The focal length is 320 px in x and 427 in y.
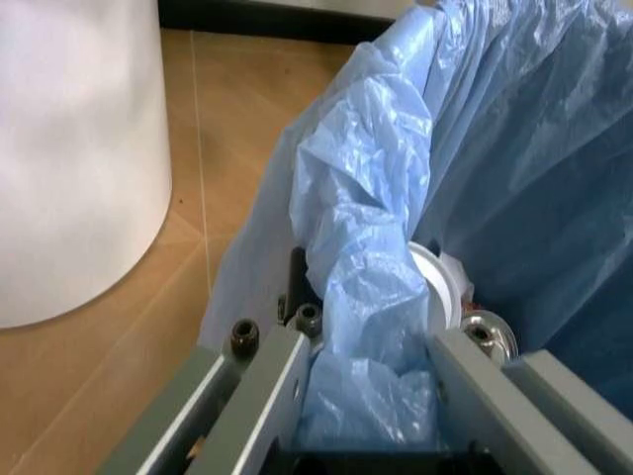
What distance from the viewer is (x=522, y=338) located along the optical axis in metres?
0.236

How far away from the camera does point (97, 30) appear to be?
261mm

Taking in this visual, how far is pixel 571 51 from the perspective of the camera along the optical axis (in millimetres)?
161

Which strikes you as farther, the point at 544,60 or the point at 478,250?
the point at 478,250

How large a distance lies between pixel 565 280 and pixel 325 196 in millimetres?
196

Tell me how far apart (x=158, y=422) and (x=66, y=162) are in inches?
12.04

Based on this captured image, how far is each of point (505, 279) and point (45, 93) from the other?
1.209ft

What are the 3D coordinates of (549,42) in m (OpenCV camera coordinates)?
(0.115, -0.073, 0.158)

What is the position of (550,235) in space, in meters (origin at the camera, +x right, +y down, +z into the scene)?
(0.155, -0.002, 0.211)

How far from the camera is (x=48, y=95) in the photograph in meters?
0.250

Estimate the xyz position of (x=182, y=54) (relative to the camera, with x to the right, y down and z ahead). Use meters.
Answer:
(-0.288, -0.297, 0.689)

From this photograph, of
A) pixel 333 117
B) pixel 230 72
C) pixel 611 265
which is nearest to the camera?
pixel 333 117

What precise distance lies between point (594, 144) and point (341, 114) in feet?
0.542

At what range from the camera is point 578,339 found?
8.45 inches

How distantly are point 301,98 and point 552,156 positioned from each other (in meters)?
0.585

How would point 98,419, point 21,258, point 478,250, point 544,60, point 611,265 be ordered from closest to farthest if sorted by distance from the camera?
1. point 544,60
2. point 611,265
3. point 478,250
4. point 21,258
5. point 98,419

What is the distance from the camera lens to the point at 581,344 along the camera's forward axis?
8.40 inches

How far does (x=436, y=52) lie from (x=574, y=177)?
0.116 meters

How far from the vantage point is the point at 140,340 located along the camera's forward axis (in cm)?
41.0

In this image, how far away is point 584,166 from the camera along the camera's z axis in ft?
0.615

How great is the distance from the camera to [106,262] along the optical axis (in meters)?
0.396

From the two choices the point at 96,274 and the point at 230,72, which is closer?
the point at 96,274

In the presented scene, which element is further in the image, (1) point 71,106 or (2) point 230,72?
(2) point 230,72
